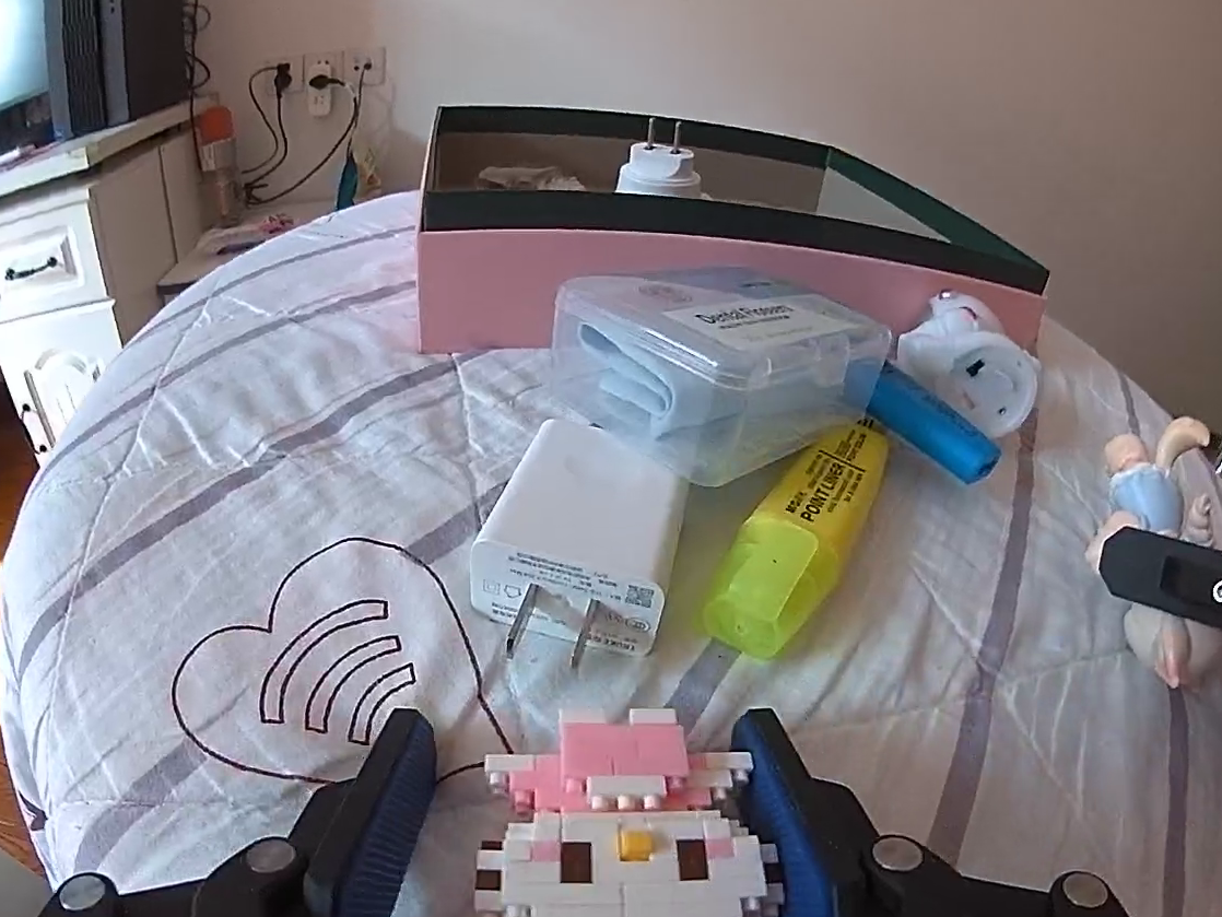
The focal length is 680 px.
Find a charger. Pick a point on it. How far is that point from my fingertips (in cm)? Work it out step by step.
Where the fingertips would meet: at (576, 727), depth: about 13.1 cm
Charger: at (582, 532), depth: about 13.5 cm
Ahead = object depth - fingertip depth = 13.5 - 13.1 = 0.4 cm
Right of the fingertips: about 0.1 cm
Down from the fingertips: about -3.9 cm
Total distance = sqrt(ahead^2 + right^2 + down^2) = sqrt(0.4^2 + 0.1^2 + (-3.9)^2) = 3.9 cm
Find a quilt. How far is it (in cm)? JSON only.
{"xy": [243, 445], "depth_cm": 17.5}
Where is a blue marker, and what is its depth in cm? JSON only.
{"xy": [931, 423], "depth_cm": 18.3}
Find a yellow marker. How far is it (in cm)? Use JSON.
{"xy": [800, 532], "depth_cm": 14.6}
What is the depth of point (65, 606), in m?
0.129
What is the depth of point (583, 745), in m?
0.103
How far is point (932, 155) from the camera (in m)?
1.280
